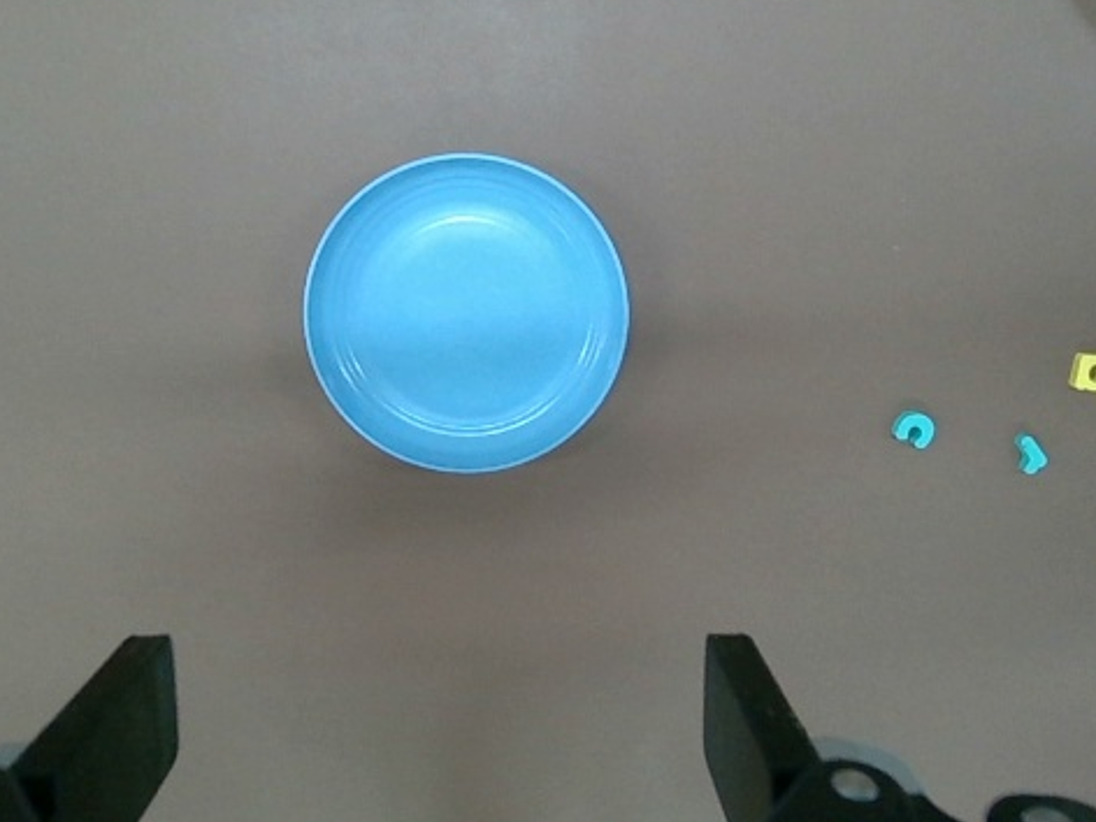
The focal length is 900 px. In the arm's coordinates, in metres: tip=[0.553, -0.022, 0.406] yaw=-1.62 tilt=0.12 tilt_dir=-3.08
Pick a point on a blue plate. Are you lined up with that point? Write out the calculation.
Blue plate: at (463, 309)
Going straight down, the gripper lands at: (474, 281)
Offset right in the picture ≈ -0.007 m
Offset up in the picture ≈ -0.018 m
Picture right, in the arm's axes = (cos(yaw), sin(yaw)) = (cos(-1.62), sin(-1.62)) = (-0.049, -0.999)
Picture up, in the arm's axes = (-sin(yaw), cos(yaw)) = (0.999, -0.049)
Move = offset right * picture right + offset up * picture up = -0.007 * (-0.049, -0.999) + (-0.018) * (0.999, -0.049) = (-0.018, 0.008) m
Goal = tip + move = (0.553, -0.022) + (-0.018, 0.008) = (0.535, -0.014) m
Distance to move = sqrt((-0.018)^2 + 0.008^2) = 0.01970 m
Lined up (within 0.02 m)? 0.01970 < 0.02, so yes
